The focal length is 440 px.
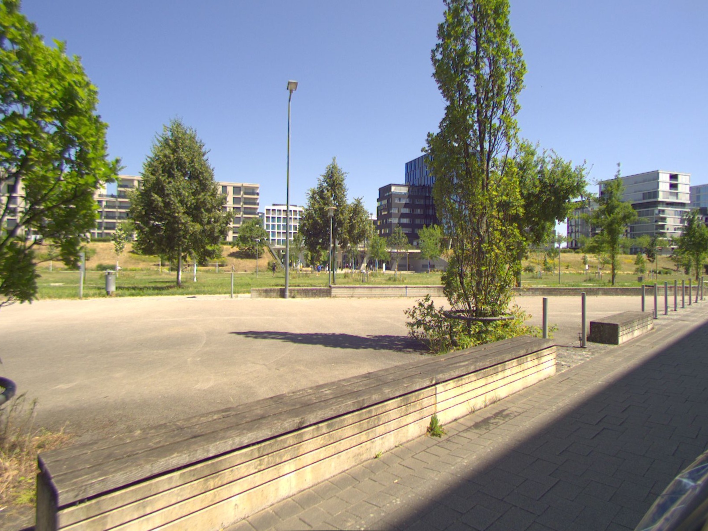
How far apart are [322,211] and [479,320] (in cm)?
1998

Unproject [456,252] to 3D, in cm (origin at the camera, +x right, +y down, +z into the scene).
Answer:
(176, -22, 761)

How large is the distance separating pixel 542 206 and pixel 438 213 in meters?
15.6

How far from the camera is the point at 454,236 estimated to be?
24.9 ft

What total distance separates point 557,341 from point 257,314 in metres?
7.16

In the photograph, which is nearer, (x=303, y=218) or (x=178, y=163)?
(x=178, y=163)

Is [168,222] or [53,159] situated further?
[168,222]

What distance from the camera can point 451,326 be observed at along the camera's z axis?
317 inches

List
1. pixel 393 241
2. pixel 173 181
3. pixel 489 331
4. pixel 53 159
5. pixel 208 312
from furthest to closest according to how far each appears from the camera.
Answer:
pixel 393 241 → pixel 173 181 → pixel 208 312 → pixel 489 331 → pixel 53 159

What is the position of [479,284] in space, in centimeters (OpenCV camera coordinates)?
(216, 32, 766)

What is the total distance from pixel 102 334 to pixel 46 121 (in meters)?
7.26

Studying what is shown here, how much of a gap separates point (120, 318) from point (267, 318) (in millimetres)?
3608

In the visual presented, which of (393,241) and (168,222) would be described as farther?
(393,241)

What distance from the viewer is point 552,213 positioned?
68.0 ft

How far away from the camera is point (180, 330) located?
908 centimetres

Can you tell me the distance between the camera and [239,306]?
13090 millimetres

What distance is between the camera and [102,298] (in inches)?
606

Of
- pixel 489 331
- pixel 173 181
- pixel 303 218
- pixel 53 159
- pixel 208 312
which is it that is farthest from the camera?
pixel 303 218

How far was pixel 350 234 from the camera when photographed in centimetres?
2846

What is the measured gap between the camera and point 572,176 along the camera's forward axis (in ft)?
66.4

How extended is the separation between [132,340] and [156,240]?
44.5ft

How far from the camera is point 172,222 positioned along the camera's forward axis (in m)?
20.0

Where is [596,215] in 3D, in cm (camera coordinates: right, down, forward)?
(1663, -328, 3083)
